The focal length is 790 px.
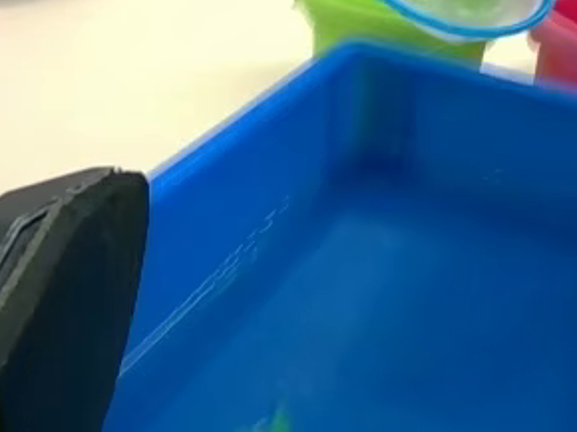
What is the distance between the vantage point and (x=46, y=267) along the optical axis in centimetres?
6.7

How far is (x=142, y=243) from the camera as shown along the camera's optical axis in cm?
10.0

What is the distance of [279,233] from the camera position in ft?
1.037

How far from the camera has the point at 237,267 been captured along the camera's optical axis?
0.293 meters

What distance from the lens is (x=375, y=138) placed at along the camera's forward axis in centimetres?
33.9

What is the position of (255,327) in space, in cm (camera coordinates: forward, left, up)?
(27.1, 1.0, -3.7)

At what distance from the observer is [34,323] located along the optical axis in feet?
0.207

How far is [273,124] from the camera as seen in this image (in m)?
0.282

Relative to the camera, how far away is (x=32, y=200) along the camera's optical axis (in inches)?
3.02

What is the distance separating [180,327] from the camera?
0.874ft
